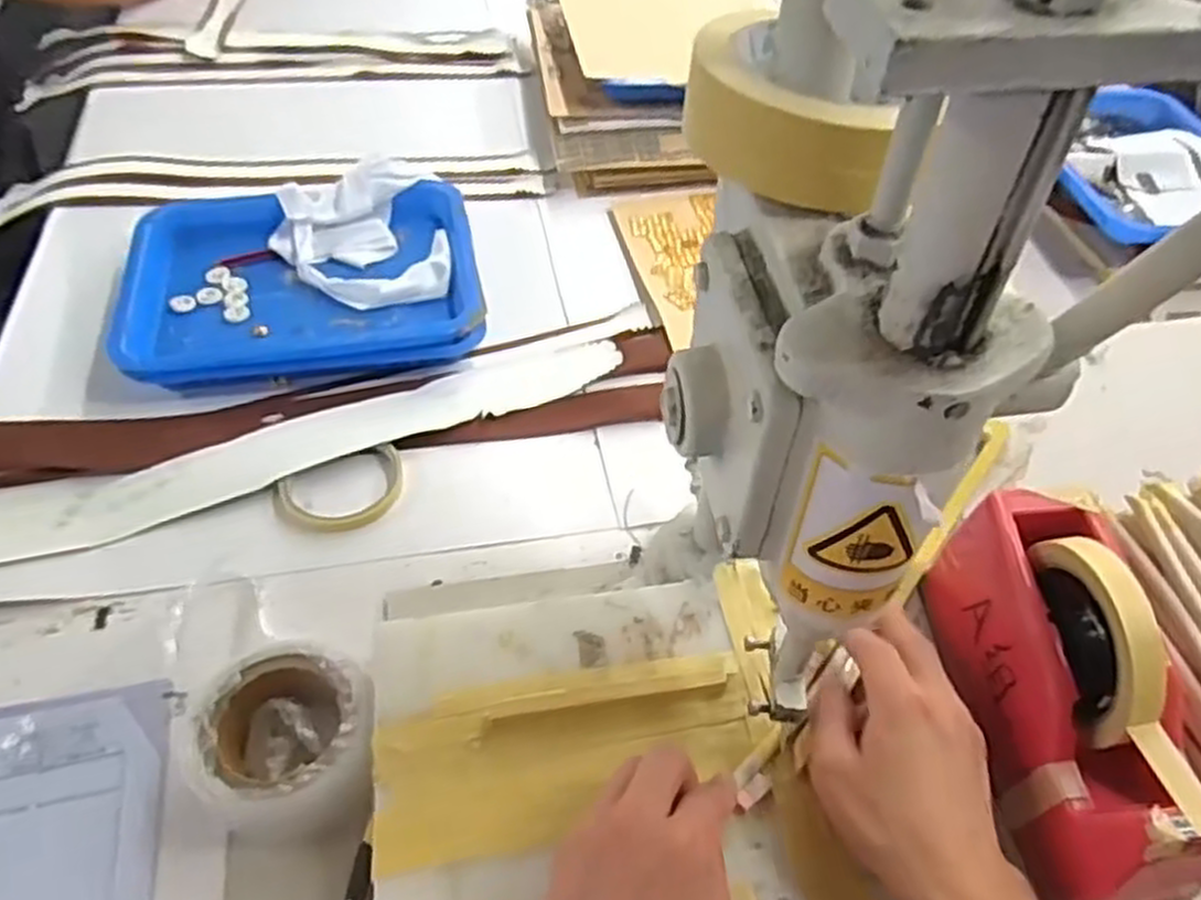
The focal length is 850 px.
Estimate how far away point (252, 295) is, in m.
0.718
